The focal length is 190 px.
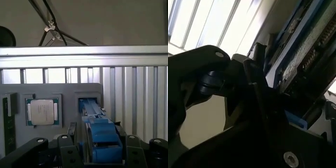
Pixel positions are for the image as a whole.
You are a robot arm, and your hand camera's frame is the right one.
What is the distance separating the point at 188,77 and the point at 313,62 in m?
0.06

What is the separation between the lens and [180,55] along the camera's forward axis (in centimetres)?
9.6

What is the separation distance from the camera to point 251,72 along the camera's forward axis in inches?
4.34

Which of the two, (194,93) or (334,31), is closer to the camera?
(334,31)

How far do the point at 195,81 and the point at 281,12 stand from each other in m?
0.16

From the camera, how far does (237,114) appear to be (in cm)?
10.0

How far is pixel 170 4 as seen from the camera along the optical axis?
23.5 centimetres

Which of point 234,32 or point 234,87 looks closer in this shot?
point 234,87

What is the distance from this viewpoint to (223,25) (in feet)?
0.78

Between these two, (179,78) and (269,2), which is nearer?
(179,78)

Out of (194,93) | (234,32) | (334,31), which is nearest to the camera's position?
(334,31)

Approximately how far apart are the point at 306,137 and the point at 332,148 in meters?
0.01

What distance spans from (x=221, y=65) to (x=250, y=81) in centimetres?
1.8

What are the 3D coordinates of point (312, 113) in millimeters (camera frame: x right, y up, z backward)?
(37, -18, -115)

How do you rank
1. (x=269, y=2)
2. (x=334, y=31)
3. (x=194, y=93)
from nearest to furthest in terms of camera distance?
(x=334, y=31)
(x=194, y=93)
(x=269, y=2)

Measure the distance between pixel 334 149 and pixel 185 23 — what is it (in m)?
0.23

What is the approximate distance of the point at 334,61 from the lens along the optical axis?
7.9 cm

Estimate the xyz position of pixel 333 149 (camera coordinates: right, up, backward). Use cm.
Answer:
(3.5, -2.8, -7.9)

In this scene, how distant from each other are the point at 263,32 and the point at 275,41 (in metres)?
0.02

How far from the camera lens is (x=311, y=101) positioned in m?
0.10

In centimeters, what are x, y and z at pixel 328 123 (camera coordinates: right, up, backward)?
(4.0, -2.1, -9.7)

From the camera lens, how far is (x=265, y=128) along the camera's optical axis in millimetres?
75

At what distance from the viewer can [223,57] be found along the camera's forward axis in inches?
4.26
